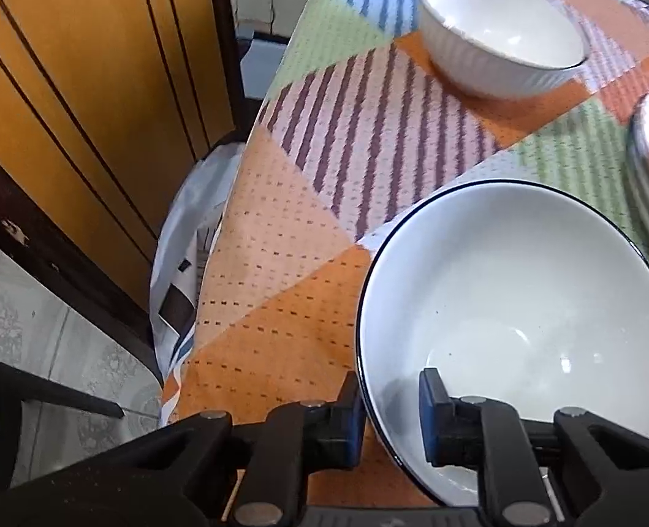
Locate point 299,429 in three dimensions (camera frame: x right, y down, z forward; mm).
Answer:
(-6, 35, 93)

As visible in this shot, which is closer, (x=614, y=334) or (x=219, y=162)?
(x=614, y=334)

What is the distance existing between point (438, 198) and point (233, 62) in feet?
1.587

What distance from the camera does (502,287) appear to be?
0.548 feet

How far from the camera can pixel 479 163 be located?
259 millimetres

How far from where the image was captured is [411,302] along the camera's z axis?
6.10 inches

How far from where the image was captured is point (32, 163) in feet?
0.905

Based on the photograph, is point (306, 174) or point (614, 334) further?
point (306, 174)

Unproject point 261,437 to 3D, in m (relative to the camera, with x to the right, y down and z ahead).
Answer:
(-0.014, 0.036, 0.091)

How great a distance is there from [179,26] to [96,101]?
0.138 m

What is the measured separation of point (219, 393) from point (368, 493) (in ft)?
0.251

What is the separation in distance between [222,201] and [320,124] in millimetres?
348

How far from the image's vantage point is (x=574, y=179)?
26.1cm

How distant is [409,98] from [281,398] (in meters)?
0.201

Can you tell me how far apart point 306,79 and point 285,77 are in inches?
0.57

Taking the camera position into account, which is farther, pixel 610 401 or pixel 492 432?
pixel 610 401

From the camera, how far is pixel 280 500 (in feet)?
0.209

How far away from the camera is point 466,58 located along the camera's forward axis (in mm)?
236

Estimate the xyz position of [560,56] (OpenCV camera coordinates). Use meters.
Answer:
(0.157, -0.145, 0.260)

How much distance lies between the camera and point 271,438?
8.9 cm

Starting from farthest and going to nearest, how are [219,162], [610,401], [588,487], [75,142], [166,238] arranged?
[219,162] → [166,238] → [75,142] → [610,401] → [588,487]

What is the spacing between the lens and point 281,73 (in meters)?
0.290

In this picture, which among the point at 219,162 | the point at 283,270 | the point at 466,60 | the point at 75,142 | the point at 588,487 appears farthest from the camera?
the point at 219,162
